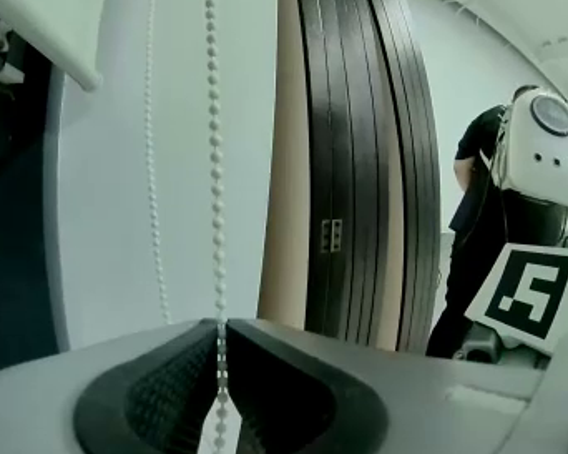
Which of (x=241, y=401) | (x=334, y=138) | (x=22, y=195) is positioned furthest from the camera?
(x=334, y=138)

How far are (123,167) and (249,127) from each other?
0.15 m

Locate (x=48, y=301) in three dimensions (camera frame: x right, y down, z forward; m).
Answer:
(-0.262, 0.097, 0.205)

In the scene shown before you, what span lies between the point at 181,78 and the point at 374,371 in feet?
0.94

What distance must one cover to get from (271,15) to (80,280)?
393 millimetres

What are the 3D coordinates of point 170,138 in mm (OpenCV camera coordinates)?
(-117, -94, 235)

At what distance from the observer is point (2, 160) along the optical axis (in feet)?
0.48

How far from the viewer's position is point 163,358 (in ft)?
0.22

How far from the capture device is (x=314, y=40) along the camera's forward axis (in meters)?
0.33

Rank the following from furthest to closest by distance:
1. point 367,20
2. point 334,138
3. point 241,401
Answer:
point 367,20
point 334,138
point 241,401

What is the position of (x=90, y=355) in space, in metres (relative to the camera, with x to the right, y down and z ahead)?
(-0.057, 0.043, 0.060)

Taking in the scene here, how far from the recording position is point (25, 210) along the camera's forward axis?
0.17 m

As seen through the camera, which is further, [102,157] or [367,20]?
[367,20]

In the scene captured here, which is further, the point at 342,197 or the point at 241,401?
the point at 342,197

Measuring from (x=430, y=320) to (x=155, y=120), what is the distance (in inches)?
32.23

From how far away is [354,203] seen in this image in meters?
0.52

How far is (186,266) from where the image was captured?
26.9 centimetres

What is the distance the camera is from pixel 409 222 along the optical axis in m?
0.58

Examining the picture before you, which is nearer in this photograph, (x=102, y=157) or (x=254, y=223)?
(x=102, y=157)

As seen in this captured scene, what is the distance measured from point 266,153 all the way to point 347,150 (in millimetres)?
169

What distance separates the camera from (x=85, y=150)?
7.97 inches

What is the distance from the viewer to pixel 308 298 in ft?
1.32

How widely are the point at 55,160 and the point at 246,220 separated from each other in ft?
0.74
